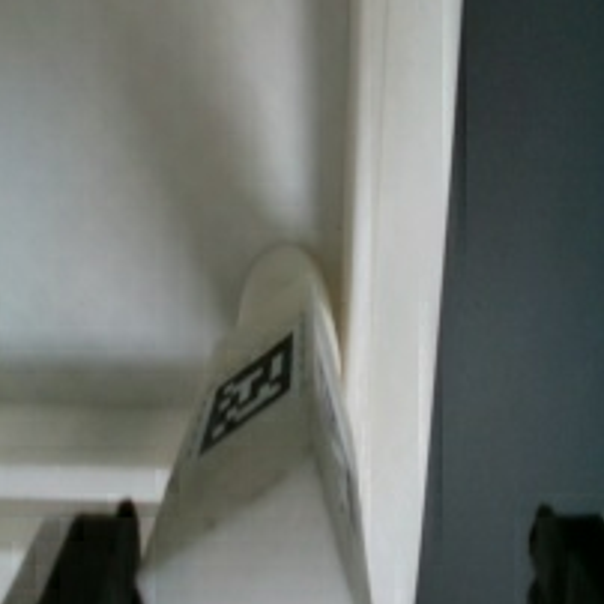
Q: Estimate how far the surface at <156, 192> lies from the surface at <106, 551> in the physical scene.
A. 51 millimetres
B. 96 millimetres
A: B. 96 millimetres
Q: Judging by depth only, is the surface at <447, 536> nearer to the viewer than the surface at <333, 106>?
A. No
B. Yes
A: A. No
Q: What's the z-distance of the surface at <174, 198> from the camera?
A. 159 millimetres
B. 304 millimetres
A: A. 159 millimetres
